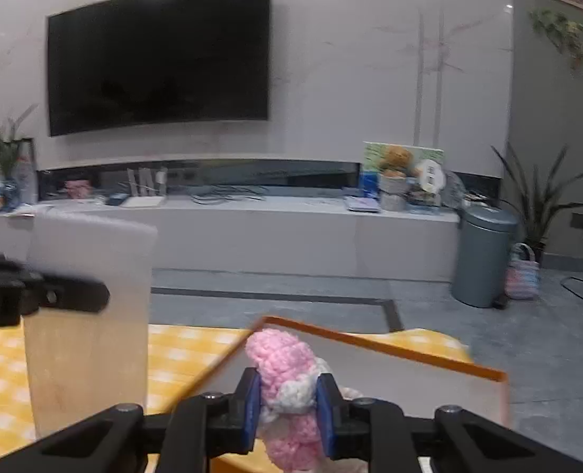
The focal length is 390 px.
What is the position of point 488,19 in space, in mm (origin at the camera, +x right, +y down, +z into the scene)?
(961, -1112, 1585)

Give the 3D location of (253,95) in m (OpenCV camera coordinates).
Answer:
(-0.167, -0.641, 1.716)

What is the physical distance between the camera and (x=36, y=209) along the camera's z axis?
6.083 feet

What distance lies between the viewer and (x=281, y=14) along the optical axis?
5.492 ft

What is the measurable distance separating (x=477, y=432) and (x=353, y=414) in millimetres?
32

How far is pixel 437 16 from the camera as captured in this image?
5.298 ft

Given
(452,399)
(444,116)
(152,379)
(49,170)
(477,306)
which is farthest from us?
(49,170)

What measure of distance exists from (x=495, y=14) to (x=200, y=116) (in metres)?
1.54

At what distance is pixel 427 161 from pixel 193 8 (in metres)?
1.32

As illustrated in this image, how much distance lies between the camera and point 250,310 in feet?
4.98

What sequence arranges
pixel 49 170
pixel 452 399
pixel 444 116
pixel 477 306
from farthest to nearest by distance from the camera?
pixel 49 170 → pixel 444 116 → pixel 477 306 → pixel 452 399

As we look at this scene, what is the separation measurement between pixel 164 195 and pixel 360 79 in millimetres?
1101

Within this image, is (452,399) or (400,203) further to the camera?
(400,203)

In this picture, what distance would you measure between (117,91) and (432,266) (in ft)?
5.67

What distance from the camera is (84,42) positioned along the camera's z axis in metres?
1.65

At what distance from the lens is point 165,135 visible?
1.90m

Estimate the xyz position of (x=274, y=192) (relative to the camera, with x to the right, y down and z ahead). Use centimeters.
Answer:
(-8.3, -21.7, 196.7)

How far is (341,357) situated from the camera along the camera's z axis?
43.4 centimetres

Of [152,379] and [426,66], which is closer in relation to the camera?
[152,379]

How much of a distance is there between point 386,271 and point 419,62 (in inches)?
40.04

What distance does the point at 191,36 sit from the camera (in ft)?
5.36

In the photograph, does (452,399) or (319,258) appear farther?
(319,258)

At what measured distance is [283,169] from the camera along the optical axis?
6.343 feet
